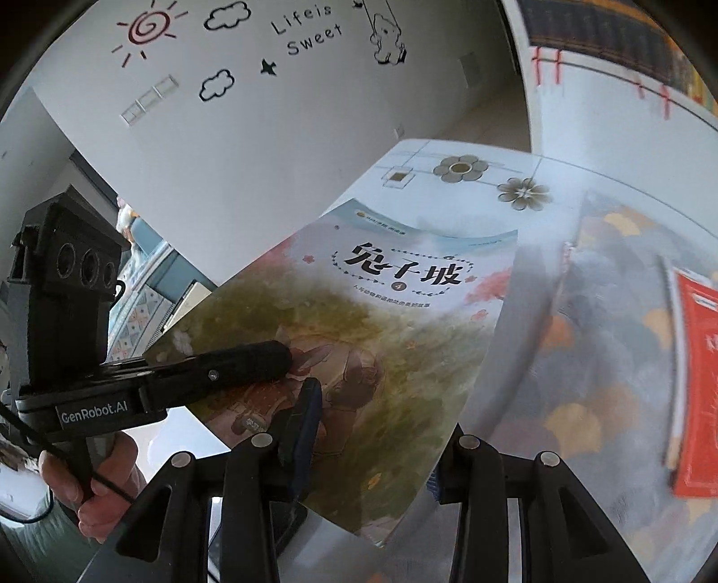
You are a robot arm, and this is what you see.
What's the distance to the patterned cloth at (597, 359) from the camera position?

Around 16.1 cm

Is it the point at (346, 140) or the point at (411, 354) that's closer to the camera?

The point at (411, 354)

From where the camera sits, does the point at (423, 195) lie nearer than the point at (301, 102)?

Yes

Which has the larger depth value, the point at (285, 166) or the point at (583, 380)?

The point at (285, 166)

